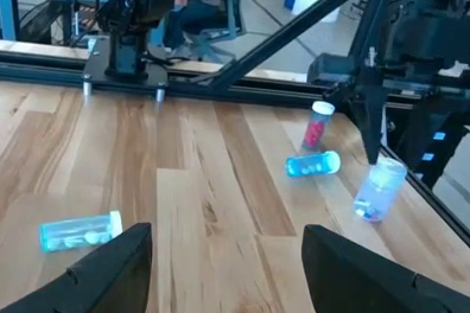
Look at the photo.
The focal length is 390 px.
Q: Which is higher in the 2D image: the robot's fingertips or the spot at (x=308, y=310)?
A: The robot's fingertips
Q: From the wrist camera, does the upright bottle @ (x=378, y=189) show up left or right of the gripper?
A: Right
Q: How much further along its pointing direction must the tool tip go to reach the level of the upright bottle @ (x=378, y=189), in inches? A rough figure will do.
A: Approx. 10in
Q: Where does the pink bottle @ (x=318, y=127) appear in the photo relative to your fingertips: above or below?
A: Above
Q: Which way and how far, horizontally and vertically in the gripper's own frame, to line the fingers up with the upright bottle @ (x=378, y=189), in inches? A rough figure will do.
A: 7in to the right, then 3in down
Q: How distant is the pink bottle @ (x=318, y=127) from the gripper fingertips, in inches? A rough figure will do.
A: Approx. 17in
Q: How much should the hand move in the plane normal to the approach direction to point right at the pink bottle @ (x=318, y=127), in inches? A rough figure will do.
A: 6in to the right, then 2in down
